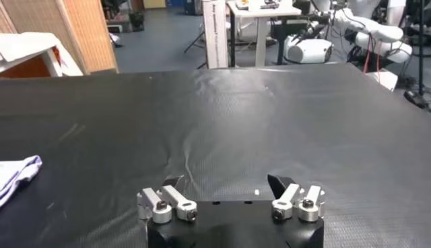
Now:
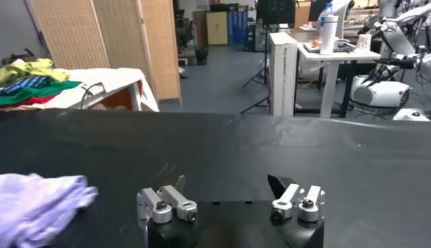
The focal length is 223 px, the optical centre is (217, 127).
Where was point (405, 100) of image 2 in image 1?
[329, 56]
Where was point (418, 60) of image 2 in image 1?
[332, 16]
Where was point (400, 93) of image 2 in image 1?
[324, 50]
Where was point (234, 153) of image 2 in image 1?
[150, 106]
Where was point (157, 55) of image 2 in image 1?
[79, 19]
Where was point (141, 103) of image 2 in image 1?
[62, 73]
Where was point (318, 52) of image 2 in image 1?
[247, 9]
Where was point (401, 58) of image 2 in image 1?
[319, 14]
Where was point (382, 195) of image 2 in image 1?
[277, 125]
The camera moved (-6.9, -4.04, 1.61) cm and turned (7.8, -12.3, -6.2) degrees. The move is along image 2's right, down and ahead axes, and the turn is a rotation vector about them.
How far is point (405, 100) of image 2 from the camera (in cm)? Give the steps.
Same point in image 1: (329, 56)
Lens distortion: small
Corrected for the turn = (329, 56) rotated by (-7.8, 12.3, 6.2) degrees = (399, 97)
Parallax in x = 399 - 405 = -6 px, too small to triangulate
Depth by eye ≈ 244.9 cm
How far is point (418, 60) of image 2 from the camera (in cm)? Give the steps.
Same point in image 1: (332, 16)
Lens distortion: small
Corrected for the turn = (332, 16) rotated by (-7.8, 12.3, 6.2) degrees = (403, 55)
Parallax in x = 403 - 418 = -15 px
Pixels from centre = 403 - 217 = 186 px
Depth = (focal length × move right - pixels from centre × move ahead) / parallax = (223 × (-6.9) - 186 × 1.61) / (-15) = (-1538.7 - 299.46) / (-15) = -1838.16 / (-15) = 122.5 cm
